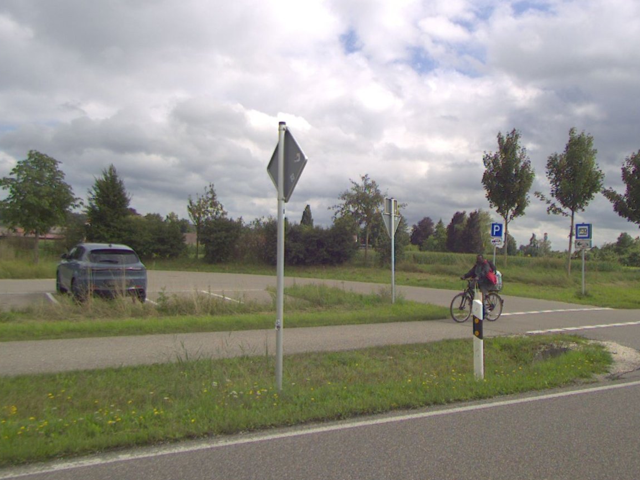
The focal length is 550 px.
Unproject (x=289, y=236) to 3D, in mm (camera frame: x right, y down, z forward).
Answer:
(-1863, -151, 33519)

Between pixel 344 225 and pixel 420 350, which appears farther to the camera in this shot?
pixel 344 225

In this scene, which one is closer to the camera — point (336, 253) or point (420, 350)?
point (420, 350)

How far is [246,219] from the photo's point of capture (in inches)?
1381

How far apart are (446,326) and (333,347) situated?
12.2 ft

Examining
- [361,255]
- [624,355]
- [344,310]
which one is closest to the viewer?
[624,355]

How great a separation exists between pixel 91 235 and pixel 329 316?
2717cm

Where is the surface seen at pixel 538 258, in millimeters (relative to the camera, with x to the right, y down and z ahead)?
(12756, 1020, 31672)

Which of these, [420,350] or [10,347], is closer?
[10,347]

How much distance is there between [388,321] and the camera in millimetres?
12641

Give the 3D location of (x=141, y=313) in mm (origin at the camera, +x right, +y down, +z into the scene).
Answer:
(-4300, 1725, 13163)

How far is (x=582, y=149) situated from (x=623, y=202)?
7154mm

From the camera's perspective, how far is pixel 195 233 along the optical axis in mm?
34190

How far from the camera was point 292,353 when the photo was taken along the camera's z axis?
8.83 m

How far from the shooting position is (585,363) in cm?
788

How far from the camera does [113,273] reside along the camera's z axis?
46.1 feet

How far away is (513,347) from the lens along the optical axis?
1038cm

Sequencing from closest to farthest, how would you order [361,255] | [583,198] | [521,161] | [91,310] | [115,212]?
[91,310]
[583,198]
[521,161]
[361,255]
[115,212]

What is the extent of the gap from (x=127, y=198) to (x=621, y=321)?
33.0 metres

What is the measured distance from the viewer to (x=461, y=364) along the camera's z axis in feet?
31.0

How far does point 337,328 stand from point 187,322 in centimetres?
317

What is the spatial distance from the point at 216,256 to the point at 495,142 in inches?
710

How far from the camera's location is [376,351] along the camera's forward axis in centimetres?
939
